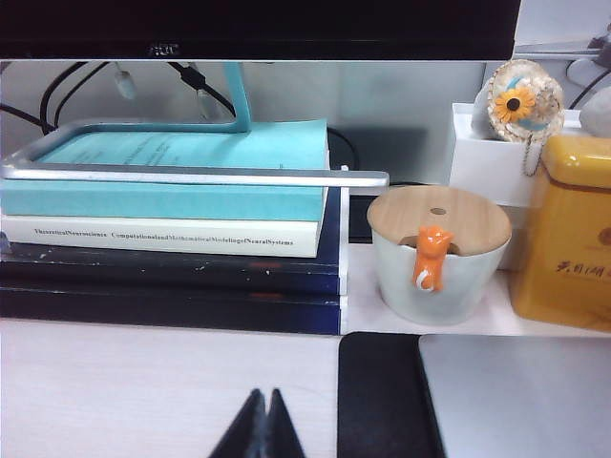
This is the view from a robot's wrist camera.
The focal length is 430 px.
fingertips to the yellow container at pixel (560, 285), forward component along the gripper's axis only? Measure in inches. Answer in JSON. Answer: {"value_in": 7.7}
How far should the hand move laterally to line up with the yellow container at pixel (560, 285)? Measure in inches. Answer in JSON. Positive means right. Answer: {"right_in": 7.5}
